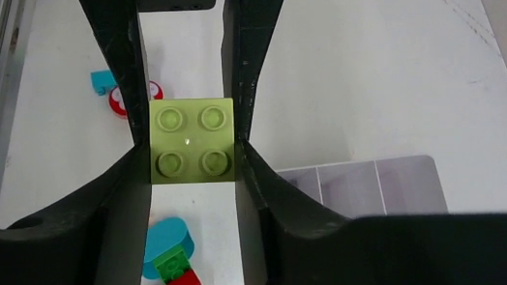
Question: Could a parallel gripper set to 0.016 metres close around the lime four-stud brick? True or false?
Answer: False

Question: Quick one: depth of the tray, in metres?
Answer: ~0.384 metres

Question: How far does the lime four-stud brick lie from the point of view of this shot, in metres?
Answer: ~0.143 metres

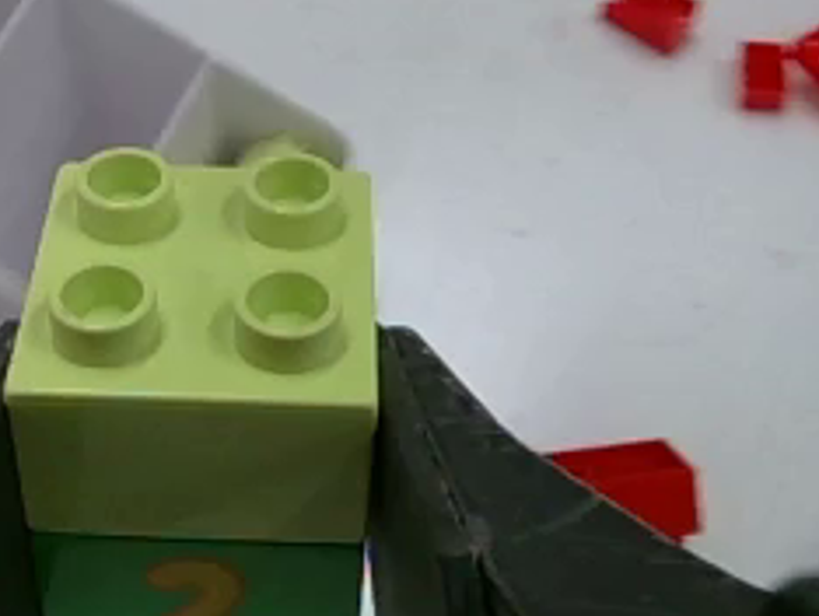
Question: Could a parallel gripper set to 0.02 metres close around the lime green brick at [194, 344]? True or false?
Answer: False

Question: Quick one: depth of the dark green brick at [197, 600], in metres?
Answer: ~0.131 metres

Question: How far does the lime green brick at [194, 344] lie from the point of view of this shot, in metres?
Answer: ~0.119 metres

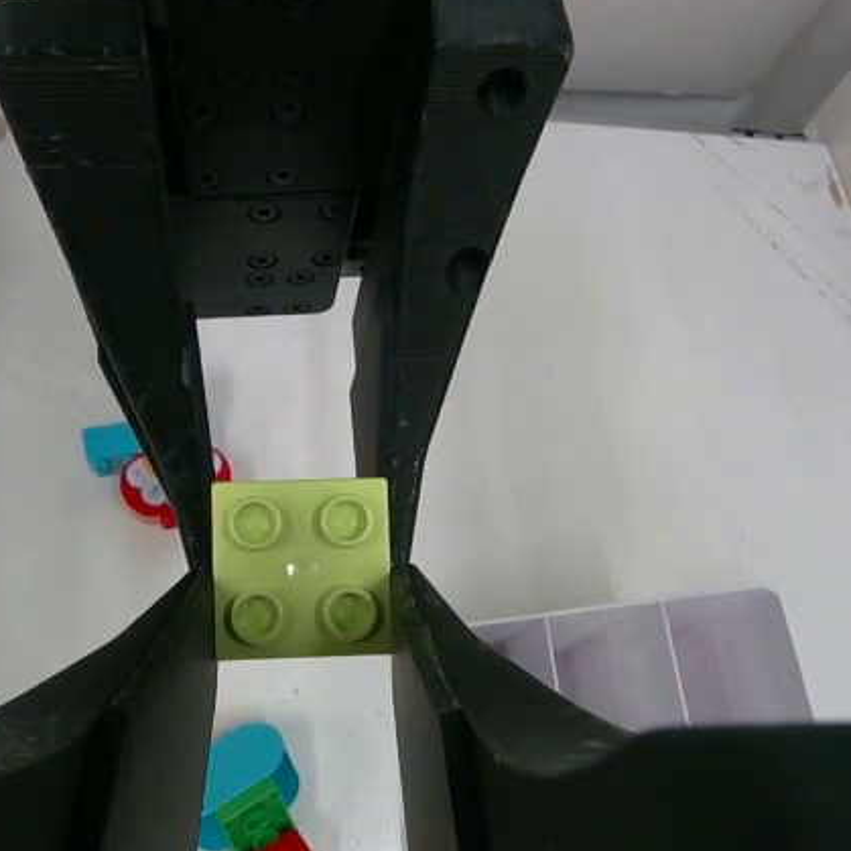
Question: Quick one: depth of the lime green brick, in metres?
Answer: ~0.143 metres

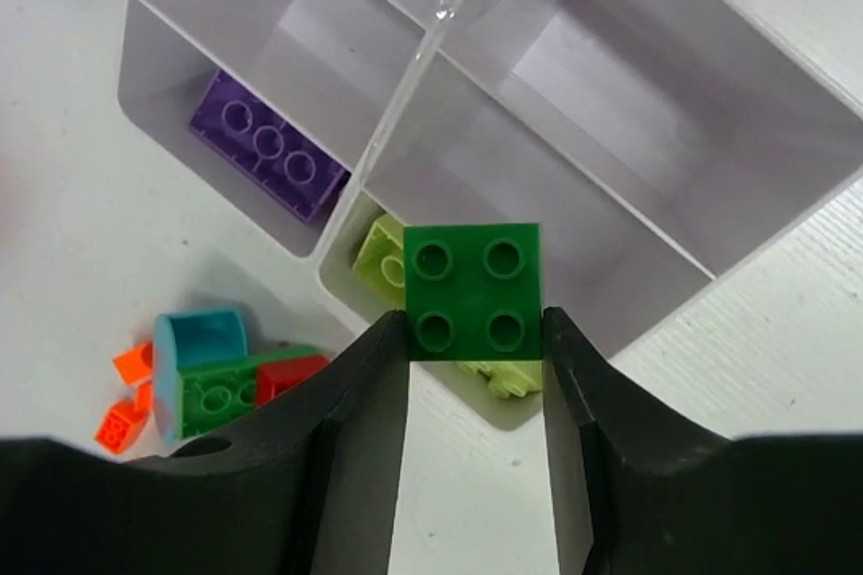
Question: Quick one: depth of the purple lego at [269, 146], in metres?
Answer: ~0.251 metres

